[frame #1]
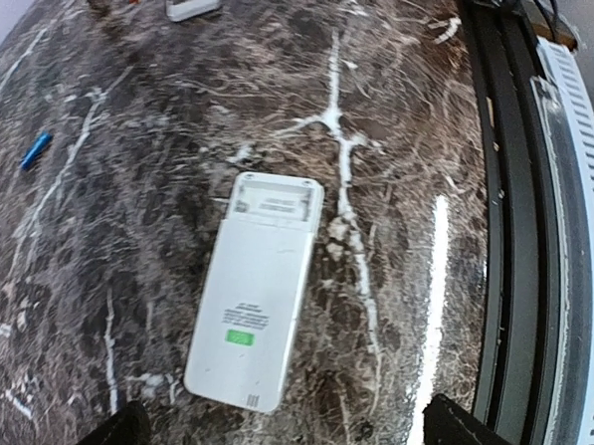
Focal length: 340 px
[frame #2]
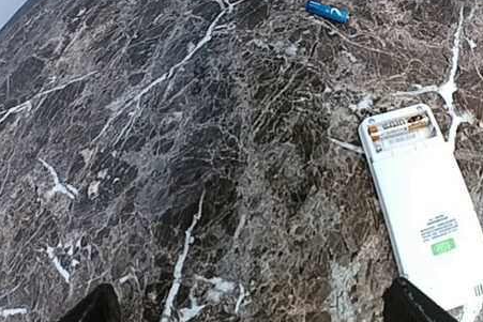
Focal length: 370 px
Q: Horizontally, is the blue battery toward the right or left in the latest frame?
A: Right
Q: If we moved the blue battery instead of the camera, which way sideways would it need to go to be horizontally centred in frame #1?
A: Right
